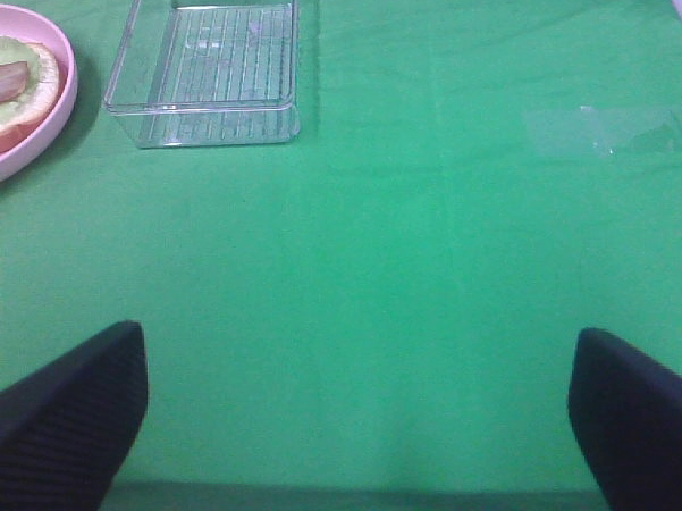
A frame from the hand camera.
The slice near (24, 112), relative to the gripper: left side or right side?
A) right B) left
B
How far does the camera sit from the slice near (24, 112)?
A) 16.7 in B) 27.8 in
A
